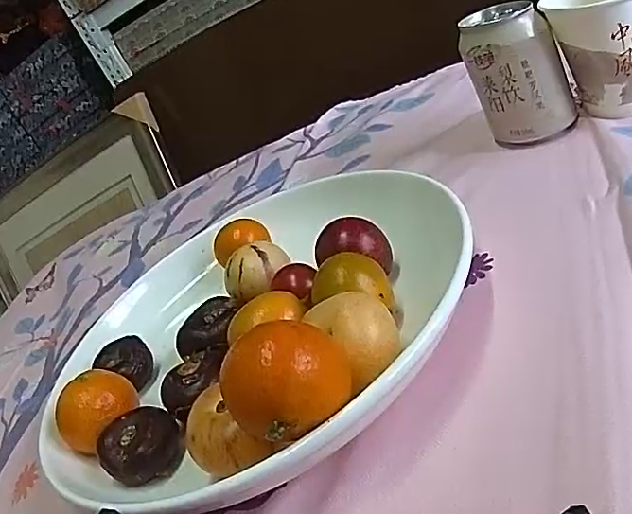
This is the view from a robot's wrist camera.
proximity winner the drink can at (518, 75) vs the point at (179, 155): drink can at (518, 75)
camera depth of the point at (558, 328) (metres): 0.22
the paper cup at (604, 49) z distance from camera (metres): 0.32
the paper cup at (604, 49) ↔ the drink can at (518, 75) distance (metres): 0.06
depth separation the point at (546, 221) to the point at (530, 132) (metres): 0.08
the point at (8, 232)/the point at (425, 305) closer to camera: point at (425, 305)
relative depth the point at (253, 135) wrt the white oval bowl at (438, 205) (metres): 0.92
